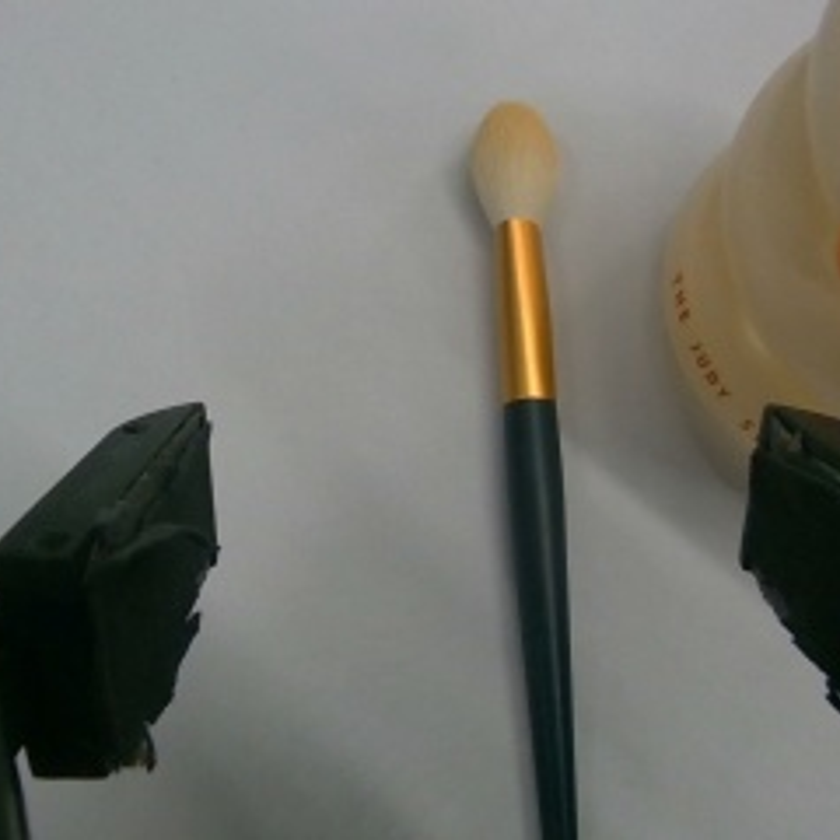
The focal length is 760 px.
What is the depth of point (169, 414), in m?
0.095
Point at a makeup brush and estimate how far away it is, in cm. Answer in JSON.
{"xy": [516, 152], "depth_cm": 19.2}
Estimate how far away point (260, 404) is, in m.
0.185
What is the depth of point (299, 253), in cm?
19.7
